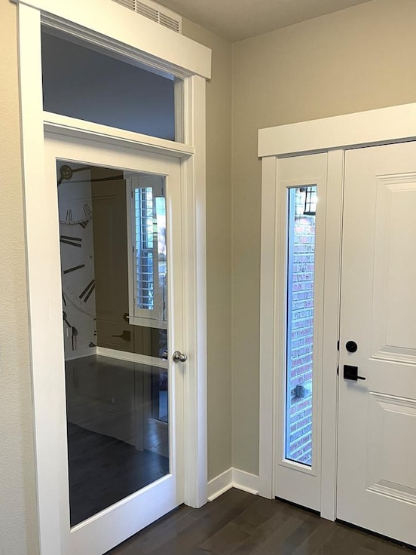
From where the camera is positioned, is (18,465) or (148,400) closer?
(18,465)

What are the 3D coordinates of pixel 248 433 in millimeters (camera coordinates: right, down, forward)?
(258, 1000, 3066)

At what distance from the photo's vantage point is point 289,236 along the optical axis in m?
2.84

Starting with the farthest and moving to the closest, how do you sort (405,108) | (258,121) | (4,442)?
(258,121), (405,108), (4,442)

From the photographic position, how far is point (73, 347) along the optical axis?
2.29 metres

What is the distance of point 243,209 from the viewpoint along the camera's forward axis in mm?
3008

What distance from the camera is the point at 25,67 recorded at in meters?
1.89

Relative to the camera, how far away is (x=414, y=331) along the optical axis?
2.41 m

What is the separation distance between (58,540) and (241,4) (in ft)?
8.83

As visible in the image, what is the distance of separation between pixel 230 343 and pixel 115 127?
148 cm

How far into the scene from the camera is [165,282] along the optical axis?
2.73 meters

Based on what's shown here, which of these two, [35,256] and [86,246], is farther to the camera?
[86,246]

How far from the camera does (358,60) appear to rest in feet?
8.27

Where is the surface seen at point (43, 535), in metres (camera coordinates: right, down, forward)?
(-0.70, 1.09, 2.03)

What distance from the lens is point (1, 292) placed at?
6.12 feet

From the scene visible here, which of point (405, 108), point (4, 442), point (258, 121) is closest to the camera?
point (4, 442)

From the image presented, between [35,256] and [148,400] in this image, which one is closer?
[35,256]

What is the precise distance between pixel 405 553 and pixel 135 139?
2.48 meters

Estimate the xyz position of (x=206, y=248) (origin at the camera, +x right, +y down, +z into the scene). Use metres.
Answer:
(-0.01, -0.17, 2.87)

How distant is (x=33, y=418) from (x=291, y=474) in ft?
5.30

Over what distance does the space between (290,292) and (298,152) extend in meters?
0.80

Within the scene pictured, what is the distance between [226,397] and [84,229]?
4.72ft

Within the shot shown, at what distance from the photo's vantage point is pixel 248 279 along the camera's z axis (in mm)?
3007
